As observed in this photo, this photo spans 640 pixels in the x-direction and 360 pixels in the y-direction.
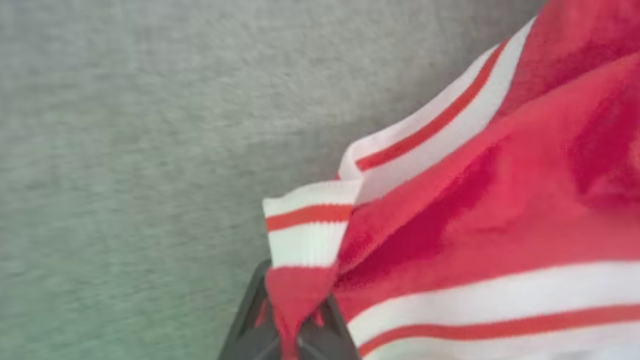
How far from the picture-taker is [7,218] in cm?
9.6

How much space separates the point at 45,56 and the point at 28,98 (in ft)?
0.04

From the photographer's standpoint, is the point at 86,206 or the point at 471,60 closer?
the point at 86,206

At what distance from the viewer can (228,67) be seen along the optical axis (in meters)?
0.11

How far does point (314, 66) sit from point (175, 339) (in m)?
0.08

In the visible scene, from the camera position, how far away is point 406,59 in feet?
0.41

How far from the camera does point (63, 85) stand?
0.10m

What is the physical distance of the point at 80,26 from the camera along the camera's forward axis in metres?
0.10

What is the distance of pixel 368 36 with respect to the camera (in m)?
0.12

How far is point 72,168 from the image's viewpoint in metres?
0.10

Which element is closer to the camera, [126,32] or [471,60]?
[126,32]

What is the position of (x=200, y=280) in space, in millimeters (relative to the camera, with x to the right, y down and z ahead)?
(-32, 26, 108)

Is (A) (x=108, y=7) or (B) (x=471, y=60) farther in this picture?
(B) (x=471, y=60)

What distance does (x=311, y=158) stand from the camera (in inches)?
4.59

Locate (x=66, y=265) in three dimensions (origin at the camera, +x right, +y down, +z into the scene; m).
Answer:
(-0.063, 0.021, 0.099)

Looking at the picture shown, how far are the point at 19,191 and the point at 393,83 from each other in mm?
102

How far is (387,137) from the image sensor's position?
0.12 m

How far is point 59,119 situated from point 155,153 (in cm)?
2.4

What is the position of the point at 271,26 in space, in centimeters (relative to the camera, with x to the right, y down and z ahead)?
(-1.3, -4.1, 11.4)

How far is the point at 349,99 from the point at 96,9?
0.07 meters
